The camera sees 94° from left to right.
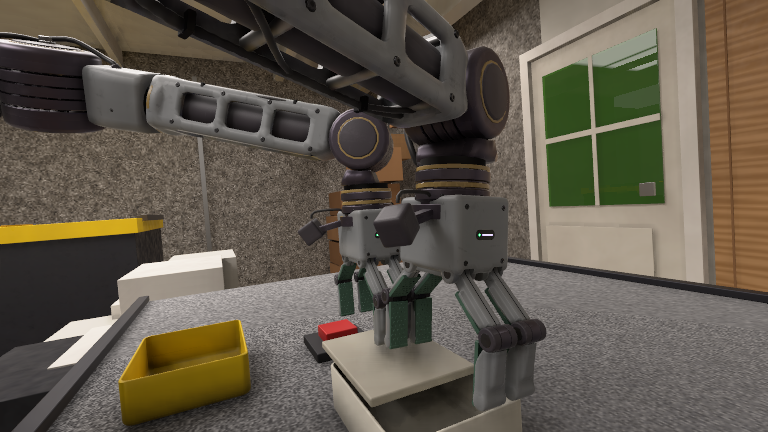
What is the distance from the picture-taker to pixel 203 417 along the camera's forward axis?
1.269 feet

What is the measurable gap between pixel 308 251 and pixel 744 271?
13.677ft

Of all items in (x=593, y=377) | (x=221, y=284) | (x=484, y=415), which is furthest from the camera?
(x=221, y=284)

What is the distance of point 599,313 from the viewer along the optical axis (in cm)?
61.9

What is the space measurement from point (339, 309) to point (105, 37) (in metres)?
4.18

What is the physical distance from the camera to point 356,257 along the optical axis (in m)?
0.42

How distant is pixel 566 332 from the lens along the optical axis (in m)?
0.55

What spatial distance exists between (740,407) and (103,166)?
4960 millimetres

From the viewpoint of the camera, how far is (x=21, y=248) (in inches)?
76.63

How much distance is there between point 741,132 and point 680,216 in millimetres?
503

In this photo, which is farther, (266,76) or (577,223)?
(266,76)

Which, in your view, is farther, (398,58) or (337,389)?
(337,389)

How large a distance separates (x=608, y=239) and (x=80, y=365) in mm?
2728

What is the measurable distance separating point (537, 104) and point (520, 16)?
78.4cm

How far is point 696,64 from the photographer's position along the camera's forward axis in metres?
1.91

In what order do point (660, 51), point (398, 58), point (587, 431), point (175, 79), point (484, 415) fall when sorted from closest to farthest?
point (398, 58) → point (484, 415) → point (587, 431) → point (175, 79) → point (660, 51)

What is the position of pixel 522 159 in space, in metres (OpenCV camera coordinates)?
(1.197, -0.488, 3.079)

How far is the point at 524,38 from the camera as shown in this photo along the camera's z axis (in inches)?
116.48

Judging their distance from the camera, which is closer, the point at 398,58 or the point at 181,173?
the point at 398,58

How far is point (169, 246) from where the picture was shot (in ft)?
13.60

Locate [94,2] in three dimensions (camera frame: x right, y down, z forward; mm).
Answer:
(-2483, -1831, 3057)

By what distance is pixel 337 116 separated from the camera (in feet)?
1.38

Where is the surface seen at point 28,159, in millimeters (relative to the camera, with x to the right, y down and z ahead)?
(-3611, -574, 3620)
